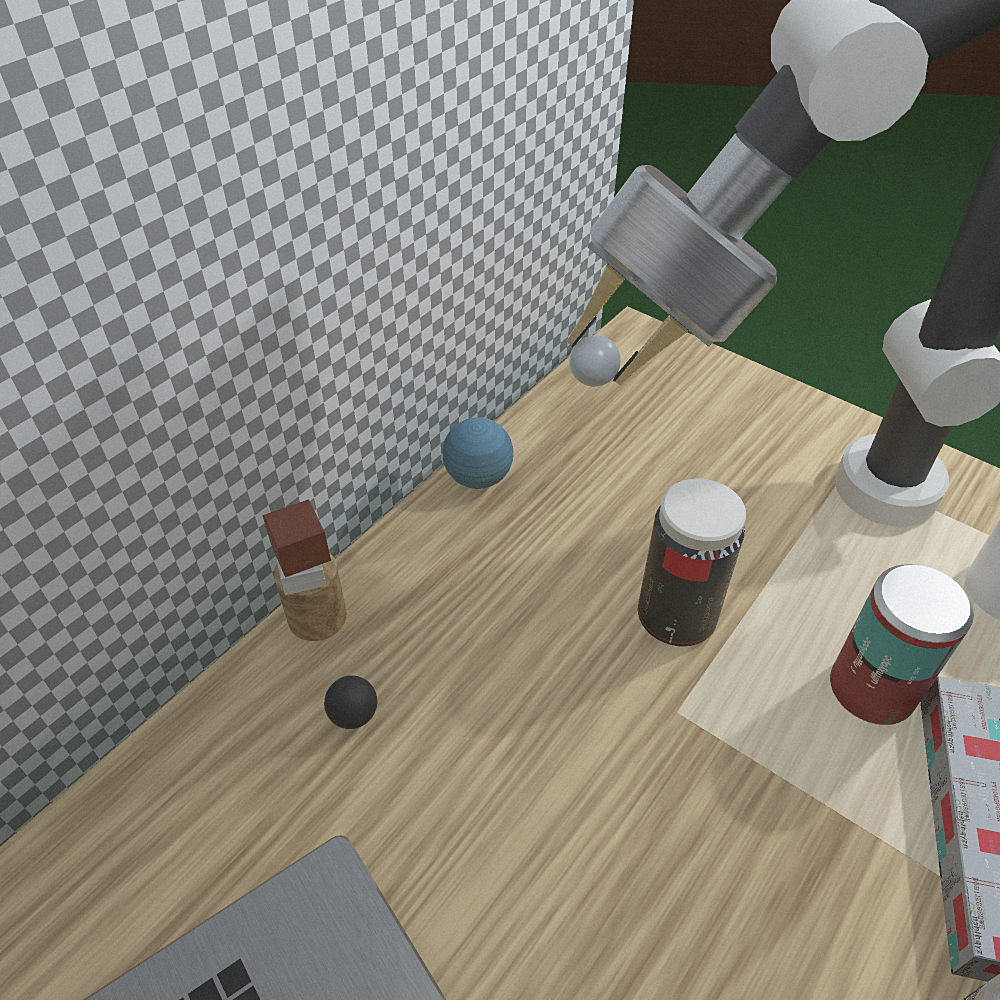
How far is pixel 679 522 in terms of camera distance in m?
0.65

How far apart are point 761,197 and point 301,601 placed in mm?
443

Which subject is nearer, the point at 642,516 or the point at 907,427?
the point at 907,427

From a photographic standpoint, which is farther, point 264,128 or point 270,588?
point 270,588

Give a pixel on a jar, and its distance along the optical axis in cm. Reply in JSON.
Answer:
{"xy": [690, 561], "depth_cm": 65.2}

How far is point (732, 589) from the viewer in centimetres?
77.8

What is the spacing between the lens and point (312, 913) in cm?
58.7

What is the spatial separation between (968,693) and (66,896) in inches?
25.66

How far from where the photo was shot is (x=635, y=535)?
0.82 meters

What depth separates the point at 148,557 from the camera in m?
0.67

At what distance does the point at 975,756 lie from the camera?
632 millimetres

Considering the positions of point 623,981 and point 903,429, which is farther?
point 903,429

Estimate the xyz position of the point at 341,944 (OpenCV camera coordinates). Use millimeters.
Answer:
(-101, 283, 574)

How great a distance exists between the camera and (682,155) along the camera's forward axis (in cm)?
300.3

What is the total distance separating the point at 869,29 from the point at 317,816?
61.6 centimetres

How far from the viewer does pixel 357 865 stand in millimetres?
608

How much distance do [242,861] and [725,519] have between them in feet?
1.36

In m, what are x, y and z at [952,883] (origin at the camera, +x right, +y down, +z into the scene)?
(0.297, 0.252, 0.592)
